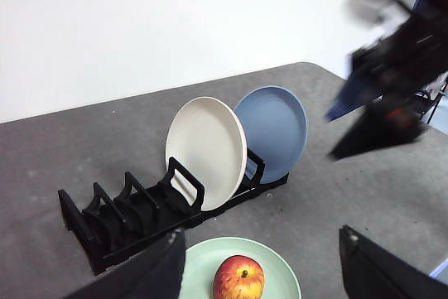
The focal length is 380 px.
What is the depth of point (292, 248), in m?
0.652
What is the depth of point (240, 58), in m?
1.167
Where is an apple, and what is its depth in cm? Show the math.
Pixel: (238, 278)
Opposite edges: (213, 280), (262, 290)
Size in pixels = sqrt((262 - 213)**2 + (290 - 280)**2) = 50 px
Actual size ~ 6.8 cm
Depth = focal length * actual size / size in pixels = 380 * 6.8 / 50 = 51.7 cm
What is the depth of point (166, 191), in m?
0.692
